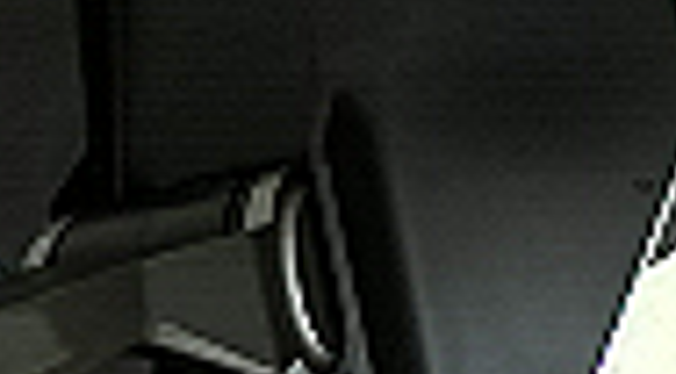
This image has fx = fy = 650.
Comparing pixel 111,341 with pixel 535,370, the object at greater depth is pixel 535,370.
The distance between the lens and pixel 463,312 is 39.5 cm.
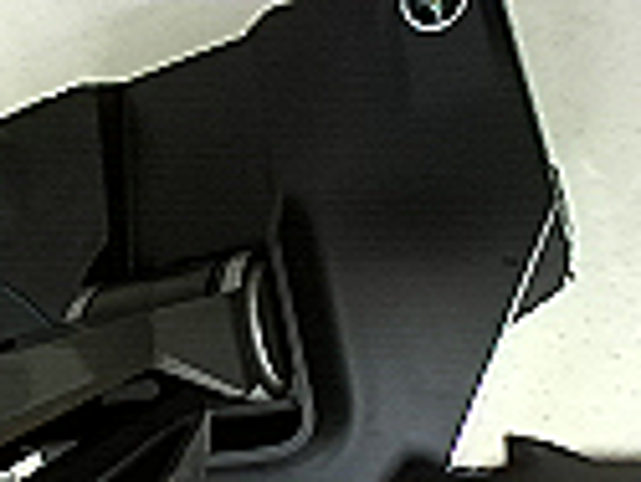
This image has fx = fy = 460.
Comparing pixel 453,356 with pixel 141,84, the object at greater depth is pixel 141,84.
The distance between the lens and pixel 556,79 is 63.4 cm.
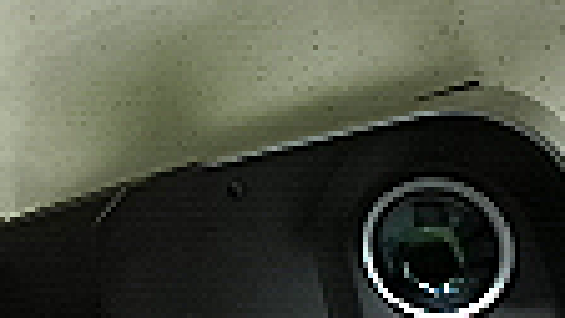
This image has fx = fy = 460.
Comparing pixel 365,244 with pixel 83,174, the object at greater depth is pixel 83,174.
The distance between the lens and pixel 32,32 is 66.1 cm.
